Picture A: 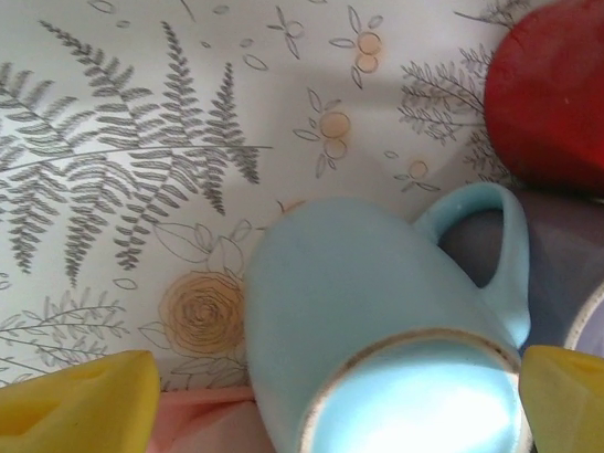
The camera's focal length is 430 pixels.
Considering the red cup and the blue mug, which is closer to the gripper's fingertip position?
the blue mug
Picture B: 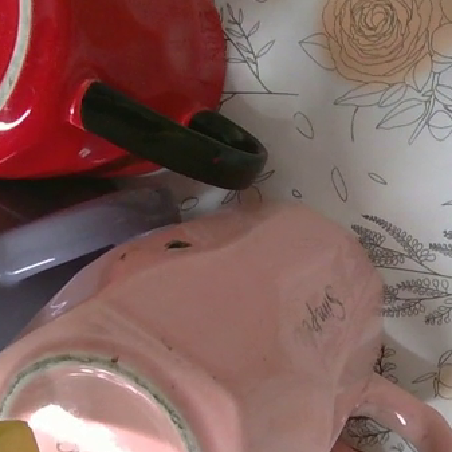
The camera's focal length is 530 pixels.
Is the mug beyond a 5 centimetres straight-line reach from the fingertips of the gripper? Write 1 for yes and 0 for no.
0
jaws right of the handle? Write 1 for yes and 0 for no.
1
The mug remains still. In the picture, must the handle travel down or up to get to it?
down
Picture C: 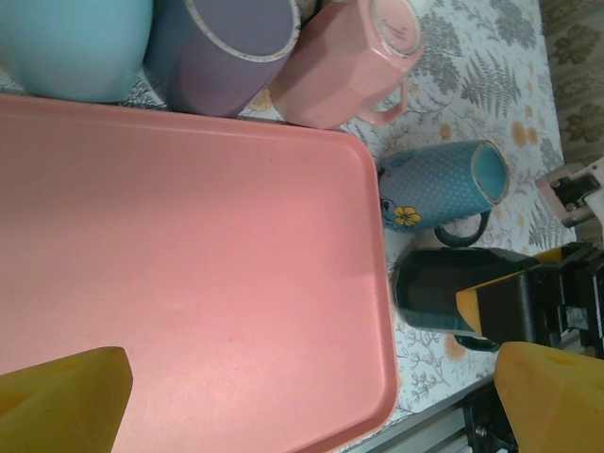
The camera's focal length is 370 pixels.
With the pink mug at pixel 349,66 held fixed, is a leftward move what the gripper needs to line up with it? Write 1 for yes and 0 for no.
0
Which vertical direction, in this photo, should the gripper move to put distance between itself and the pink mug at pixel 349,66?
down
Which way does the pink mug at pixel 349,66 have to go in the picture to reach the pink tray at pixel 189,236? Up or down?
down
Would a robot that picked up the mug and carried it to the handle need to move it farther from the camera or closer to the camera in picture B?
farther
